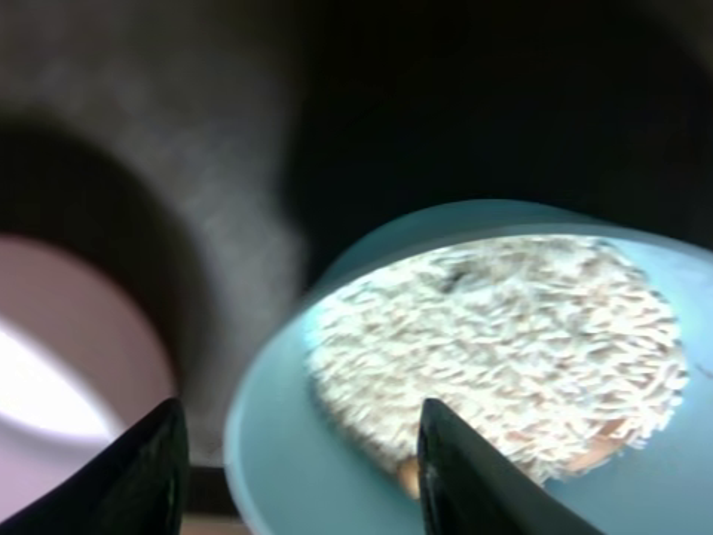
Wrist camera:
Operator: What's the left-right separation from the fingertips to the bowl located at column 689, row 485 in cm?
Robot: The horizontal offset in the image from the tool tip to the bowl located at column 689, row 485 is 9.9 centimeters to the right.
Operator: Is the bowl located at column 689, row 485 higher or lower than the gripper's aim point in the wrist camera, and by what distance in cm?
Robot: To line the gripper up with the bowl located at column 689, row 485 in its own frame, it must move 2.9 centimeters down.
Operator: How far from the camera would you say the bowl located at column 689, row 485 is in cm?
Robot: The camera is separated from the bowl located at column 689, row 485 by 12.0 centimeters.
